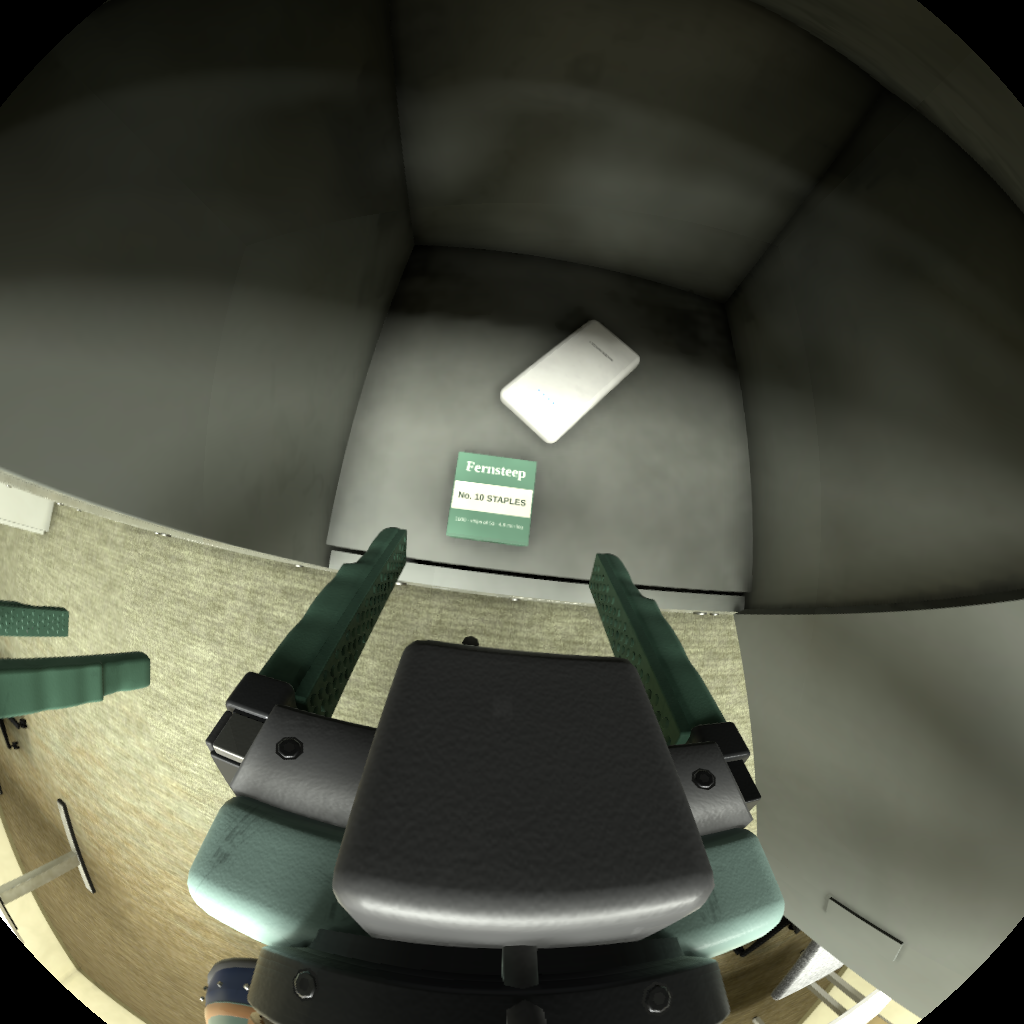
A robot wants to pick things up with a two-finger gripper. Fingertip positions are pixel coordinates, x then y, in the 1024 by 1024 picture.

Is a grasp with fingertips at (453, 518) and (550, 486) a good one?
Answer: No

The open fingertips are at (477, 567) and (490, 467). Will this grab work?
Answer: No

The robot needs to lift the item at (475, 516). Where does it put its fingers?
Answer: [[439, 494], [544, 507]]

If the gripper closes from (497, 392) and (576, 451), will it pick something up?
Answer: No

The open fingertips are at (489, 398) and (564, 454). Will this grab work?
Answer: No

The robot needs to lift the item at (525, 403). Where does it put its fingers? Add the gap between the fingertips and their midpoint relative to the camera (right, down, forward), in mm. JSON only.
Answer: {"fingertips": [[539, 351], [607, 410]], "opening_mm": 89, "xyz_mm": [58, -127, 359]}

